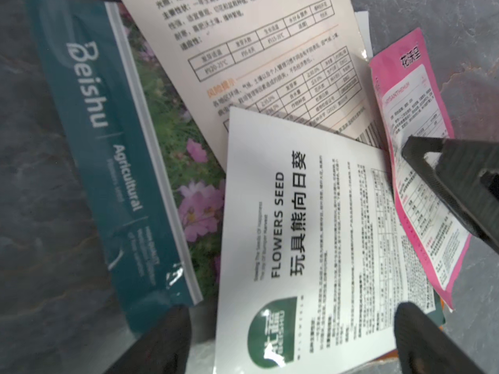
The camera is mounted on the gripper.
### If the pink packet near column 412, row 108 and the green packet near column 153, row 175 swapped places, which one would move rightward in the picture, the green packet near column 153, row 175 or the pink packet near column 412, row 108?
the green packet

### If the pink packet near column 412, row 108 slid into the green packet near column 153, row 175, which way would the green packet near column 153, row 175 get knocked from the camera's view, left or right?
left

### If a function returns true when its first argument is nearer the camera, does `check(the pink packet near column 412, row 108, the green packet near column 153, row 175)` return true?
no

